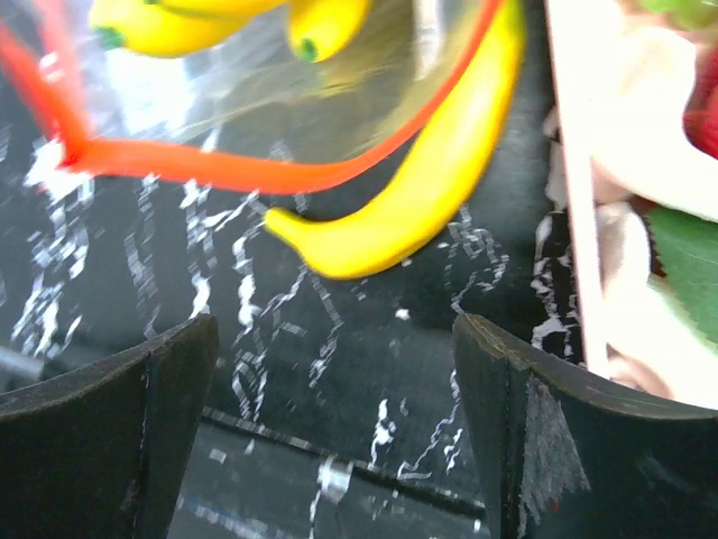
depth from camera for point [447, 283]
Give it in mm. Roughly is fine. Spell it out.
Two hundred thirty millimetres
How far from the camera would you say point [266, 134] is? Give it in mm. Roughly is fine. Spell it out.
Two hundred forty-nine millimetres
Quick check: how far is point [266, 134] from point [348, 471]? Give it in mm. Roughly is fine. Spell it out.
Two hundred five millimetres
